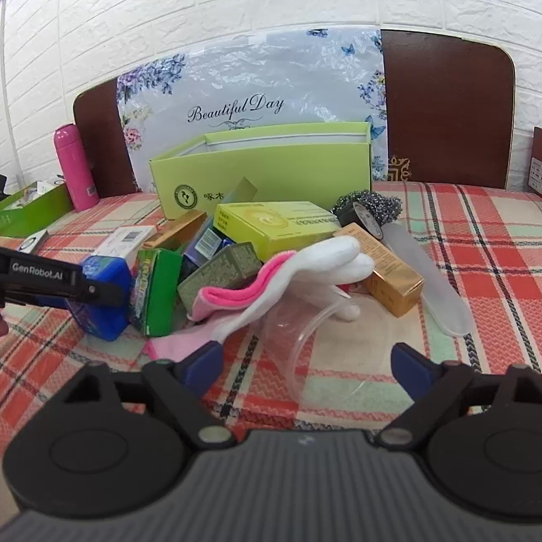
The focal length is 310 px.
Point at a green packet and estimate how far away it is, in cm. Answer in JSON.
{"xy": [154, 287], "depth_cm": 20.3}
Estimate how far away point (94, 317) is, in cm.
19.8
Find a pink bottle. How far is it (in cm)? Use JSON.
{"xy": [69, 147], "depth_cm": 46.7}
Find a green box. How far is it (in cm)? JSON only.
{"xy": [48, 207], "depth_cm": 48.6}
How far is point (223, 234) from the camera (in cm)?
24.1
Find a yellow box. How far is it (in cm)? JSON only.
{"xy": [275, 226], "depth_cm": 23.0}
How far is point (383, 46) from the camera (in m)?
0.354
